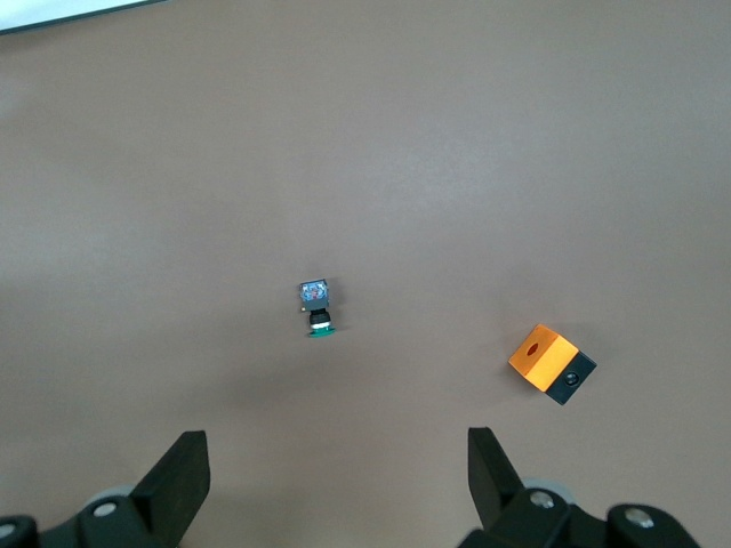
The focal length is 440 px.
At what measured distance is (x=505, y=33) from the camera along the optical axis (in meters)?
0.588

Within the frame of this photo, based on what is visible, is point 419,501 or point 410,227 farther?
point 419,501

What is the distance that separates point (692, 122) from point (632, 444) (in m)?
0.466

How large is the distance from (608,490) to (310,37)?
0.785m

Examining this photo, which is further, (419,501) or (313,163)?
(419,501)

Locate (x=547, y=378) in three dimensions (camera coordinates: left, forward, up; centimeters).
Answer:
(-22.9, 56.3, -13.1)

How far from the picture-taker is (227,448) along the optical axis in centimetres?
66.4

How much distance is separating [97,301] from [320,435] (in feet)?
1.252

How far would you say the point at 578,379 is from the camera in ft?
1.846

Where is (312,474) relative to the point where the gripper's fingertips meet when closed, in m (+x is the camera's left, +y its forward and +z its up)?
(0.074, 0.502, -0.241)

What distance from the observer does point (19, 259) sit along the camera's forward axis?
0.636 m

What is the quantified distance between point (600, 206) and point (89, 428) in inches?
32.13

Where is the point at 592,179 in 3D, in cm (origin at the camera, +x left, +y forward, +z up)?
(-31.0, 60.8, 13.3)

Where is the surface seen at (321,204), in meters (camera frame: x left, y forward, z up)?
(0.066, 0.620, 0.099)

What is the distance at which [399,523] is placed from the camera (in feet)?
2.210

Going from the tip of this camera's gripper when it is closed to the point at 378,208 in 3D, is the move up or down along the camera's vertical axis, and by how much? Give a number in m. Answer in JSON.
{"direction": "up", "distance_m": 0.154}

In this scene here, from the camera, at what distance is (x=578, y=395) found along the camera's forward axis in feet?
2.113

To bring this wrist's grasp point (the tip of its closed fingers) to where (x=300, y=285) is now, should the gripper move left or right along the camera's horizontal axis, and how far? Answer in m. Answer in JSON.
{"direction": "left", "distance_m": 0.086}

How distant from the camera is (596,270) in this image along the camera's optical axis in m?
0.622

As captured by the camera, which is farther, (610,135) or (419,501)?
(419,501)

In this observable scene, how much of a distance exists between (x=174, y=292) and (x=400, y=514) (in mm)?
475

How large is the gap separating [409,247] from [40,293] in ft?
1.780

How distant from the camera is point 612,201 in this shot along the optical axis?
0.610 m

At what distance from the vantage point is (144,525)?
0.335 feet

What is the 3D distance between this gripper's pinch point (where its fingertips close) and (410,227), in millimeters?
480
